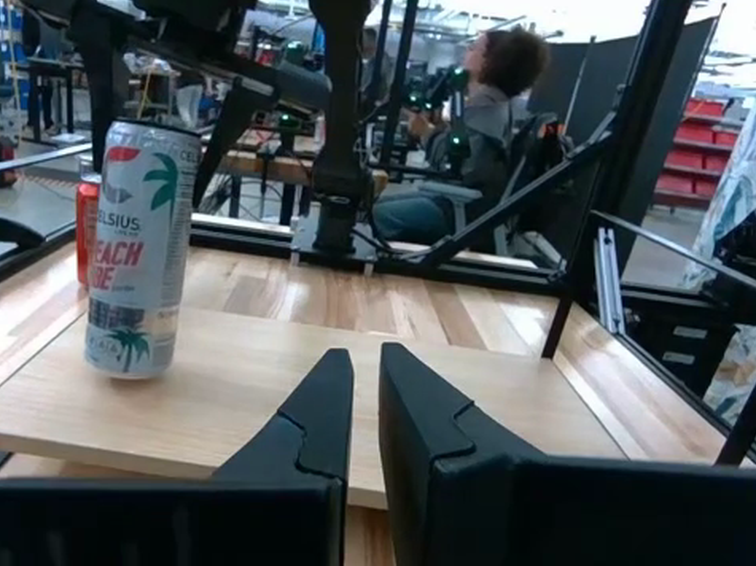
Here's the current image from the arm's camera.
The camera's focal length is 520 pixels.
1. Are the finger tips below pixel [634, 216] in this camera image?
Yes
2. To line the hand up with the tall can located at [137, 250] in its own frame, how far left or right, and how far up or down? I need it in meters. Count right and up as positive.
[-0.107, -0.028]
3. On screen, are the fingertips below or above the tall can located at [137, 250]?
Below
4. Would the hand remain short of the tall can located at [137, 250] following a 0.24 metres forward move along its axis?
No
